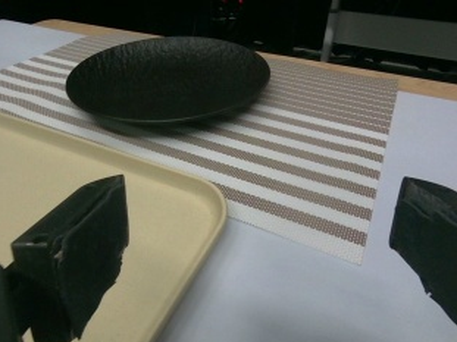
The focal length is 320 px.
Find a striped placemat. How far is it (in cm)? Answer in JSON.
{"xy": [288, 157], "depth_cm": 25.9}
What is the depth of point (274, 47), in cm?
176.9
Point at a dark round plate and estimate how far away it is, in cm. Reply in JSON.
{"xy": [172, 78], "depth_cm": 35.2}
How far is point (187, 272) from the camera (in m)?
0.167
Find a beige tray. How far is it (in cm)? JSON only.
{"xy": [2, 166], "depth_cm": 24.8}
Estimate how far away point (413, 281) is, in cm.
17.5
